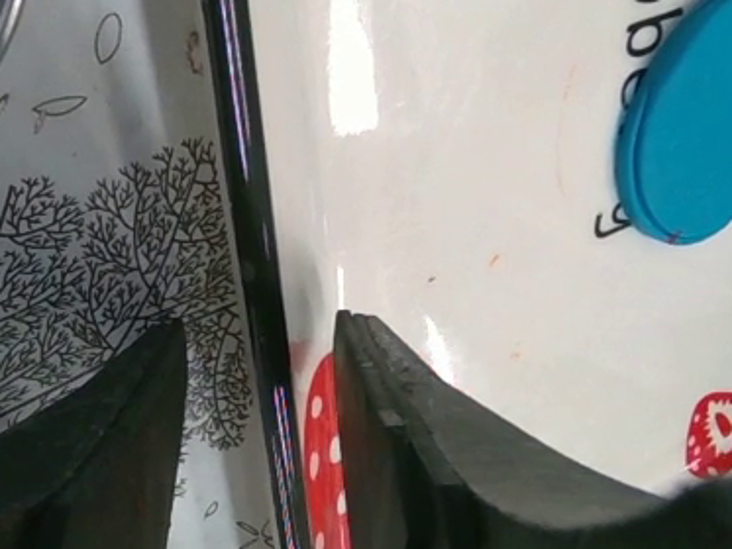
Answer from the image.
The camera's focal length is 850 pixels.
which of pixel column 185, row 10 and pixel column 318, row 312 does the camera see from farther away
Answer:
Between pixel column 318, row 312 and pixel column 185, row 10, the one that lies farther from the camera is pixel column 318, row 312.
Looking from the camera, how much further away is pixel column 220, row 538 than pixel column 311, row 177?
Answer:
Pixel column 220, row 538 is farther from the camera than pixel column 311, row 177 by 1.3 in.
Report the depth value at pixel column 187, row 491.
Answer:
From where the picture was taken, pixel column 187, row 491 is about 6.6 in away.
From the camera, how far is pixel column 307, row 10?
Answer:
The camera's distance to pixel column 307, row 10 comes out to 5.2 in.
